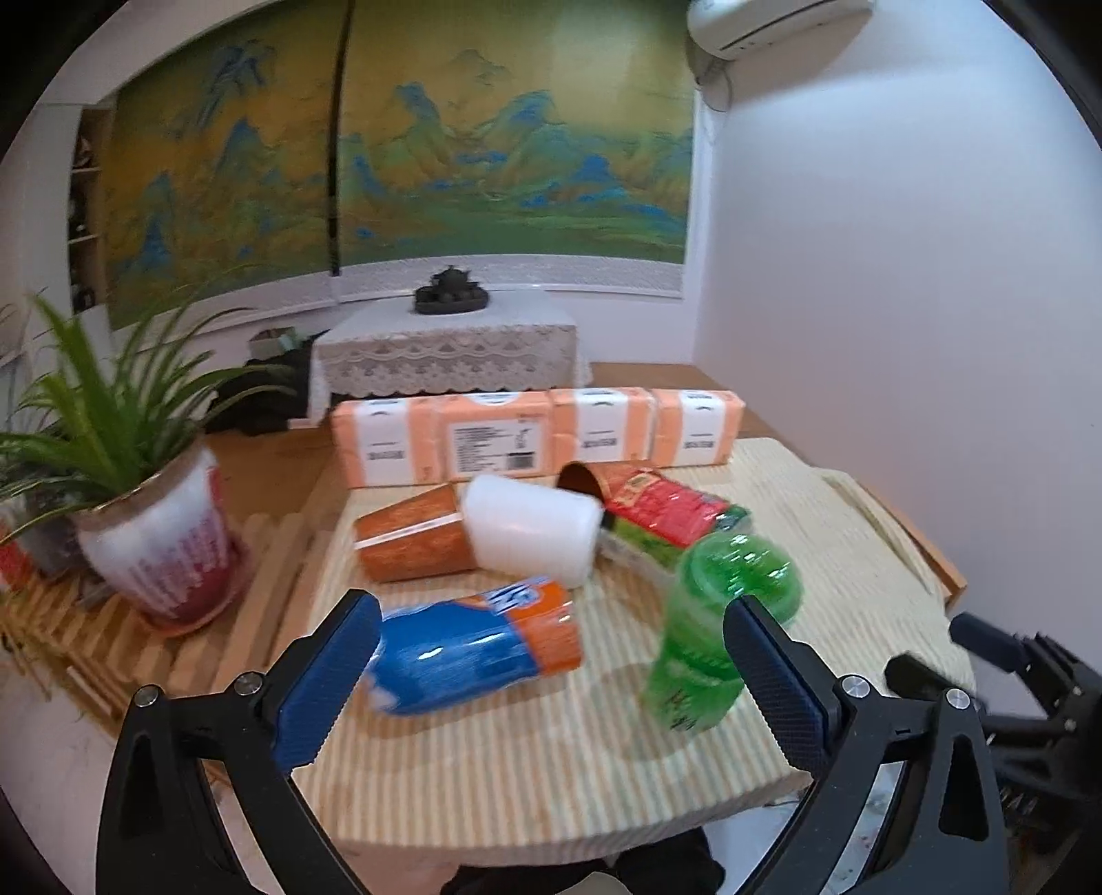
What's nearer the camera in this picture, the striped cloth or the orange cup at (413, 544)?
the striped cloth
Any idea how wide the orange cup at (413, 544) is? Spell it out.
sixty-one millimetres
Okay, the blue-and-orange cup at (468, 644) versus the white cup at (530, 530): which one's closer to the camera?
the blue-and-orange cup
